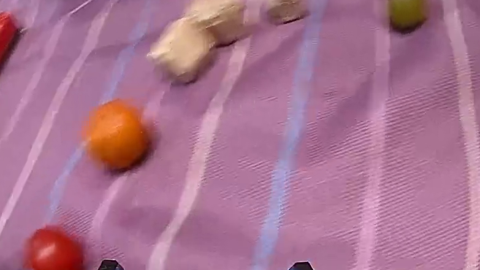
If the green fruit near (408,12) were shoved straight away from the red fruit near (54,256), which way would it slide in the camera's view, right or left?

right

If the camera rolled a full turn around its lens axis, which side of the image would the green fruit near (408,12) be on, left or right?

right

Treating the image as a 2D array with row 0 at the bottom, is the orange near (115,134) in a higher-numbered row than the green fruit near (408,12)?

no

